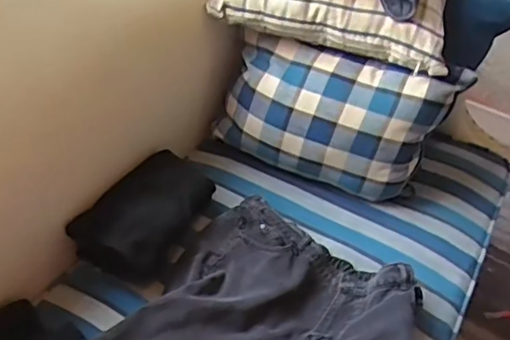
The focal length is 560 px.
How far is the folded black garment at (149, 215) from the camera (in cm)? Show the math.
Endpoints: (178, 156), (101, 269)
Physical size ~ 24.8 cm
Apparent size = sqrt((178 - 101)**2 + (269 - 156)**2) = 137 px
Distance from the camera = focal length * physical size / apparent size = 560 * 24.8 / 137 = 101.4 cm
